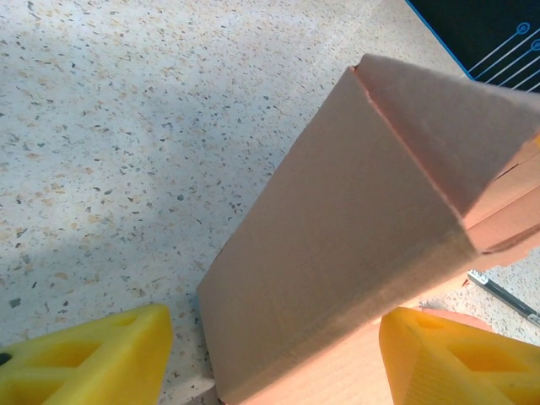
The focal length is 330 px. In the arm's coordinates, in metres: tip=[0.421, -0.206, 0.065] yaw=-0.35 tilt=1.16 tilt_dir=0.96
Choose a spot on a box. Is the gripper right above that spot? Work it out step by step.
Box: pixel (374, 213)
Where the gripper would land: (274, 322)
Gap right in the image ~ -0.004 m
Gap up in the image ~ 0.010 m
Image right, in the arm's axes = (cos(yaw), sin(yaw)) = (cos(-0.35), sin(-0.35)) = (0.939, -0.343)
Image up, in the arm's axes = (-sin(yaw), cos(yaw)) = (0.343, 0.939)
Move = gap right * image right + gap up * image up = -0.004 * (0.939, -0.343) + 0.010 * (0.343, 0.939) = (0.000, 0.011) m
Target = tip + move = (0.421, -0.206) + (0.000, 0.011) = (0.421, -0.195) m
Length of the move = sqrt(0.000**2 + 0.011**2) = 0.011 m
Lined up (within 0.02 m)? 0.011 < 0.02, so yes
